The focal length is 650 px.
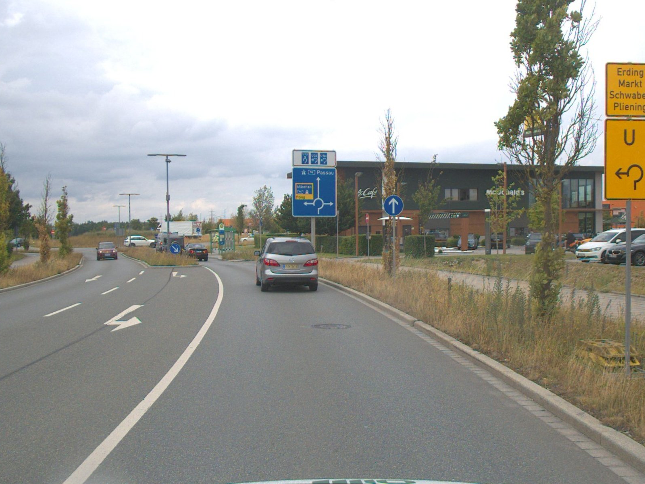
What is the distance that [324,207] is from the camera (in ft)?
119

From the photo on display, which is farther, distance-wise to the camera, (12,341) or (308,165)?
(308,165)

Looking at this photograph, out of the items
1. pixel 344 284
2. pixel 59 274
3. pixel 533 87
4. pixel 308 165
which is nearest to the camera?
pixel 533 87

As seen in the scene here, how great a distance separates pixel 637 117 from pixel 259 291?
14416mm

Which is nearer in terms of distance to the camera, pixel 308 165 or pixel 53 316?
pixel 53 316

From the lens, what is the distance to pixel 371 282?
18.5 m

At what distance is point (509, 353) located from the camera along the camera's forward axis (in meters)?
8.04

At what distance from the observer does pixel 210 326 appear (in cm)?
1180

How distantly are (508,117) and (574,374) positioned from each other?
4.07m

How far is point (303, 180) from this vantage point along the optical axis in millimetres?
35895

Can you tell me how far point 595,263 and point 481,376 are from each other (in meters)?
26.8

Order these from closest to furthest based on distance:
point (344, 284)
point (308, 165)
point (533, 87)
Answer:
1. point (533, 87)
2. point (344, 284)
3. point (308, 165)

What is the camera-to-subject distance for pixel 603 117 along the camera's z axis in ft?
25.3

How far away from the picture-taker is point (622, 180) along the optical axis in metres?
7.38

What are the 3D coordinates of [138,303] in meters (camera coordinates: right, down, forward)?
(-4.62, 1.48, 16.39)

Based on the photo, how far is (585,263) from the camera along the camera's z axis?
105 feet

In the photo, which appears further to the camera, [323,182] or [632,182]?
[323,182]

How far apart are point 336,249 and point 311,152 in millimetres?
20420

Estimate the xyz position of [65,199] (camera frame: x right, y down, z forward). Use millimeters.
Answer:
(-21539, -3373, 54871)

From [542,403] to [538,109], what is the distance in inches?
197

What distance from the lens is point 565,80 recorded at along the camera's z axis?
29.7 ft

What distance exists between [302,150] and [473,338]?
2975 centimetres

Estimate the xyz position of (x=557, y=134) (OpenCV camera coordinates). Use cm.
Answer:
(351, -153, 969)
